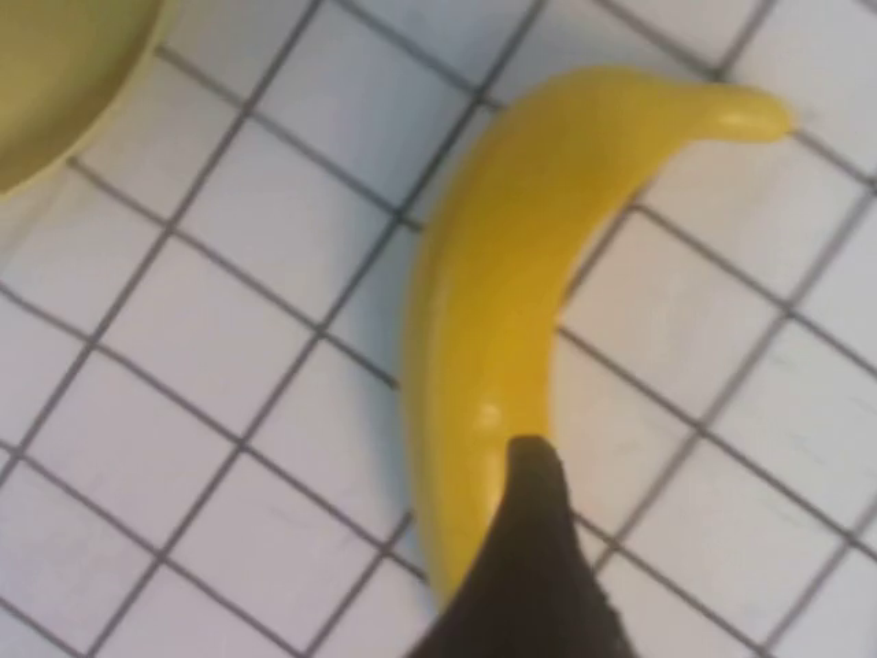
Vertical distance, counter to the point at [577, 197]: 37 mm
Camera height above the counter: 242 mm
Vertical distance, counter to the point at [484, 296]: 37 mm
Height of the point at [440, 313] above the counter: 36 mm
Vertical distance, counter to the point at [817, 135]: 0 mm
